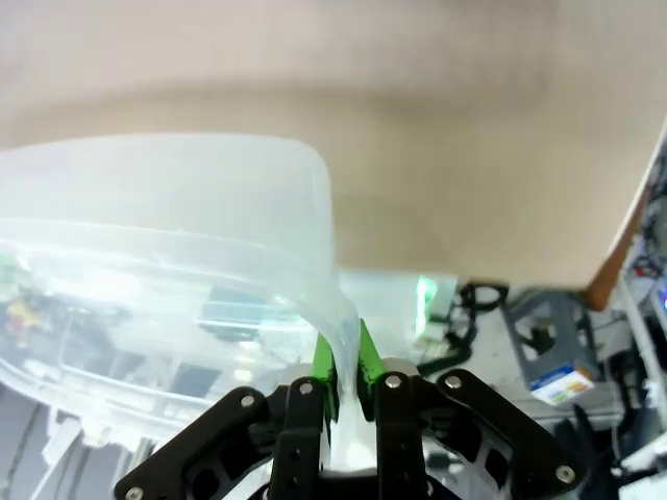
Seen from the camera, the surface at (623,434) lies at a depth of 148.1 cm.
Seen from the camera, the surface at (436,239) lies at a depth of 26.8 cm.
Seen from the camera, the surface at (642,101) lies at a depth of 16.3 cm.
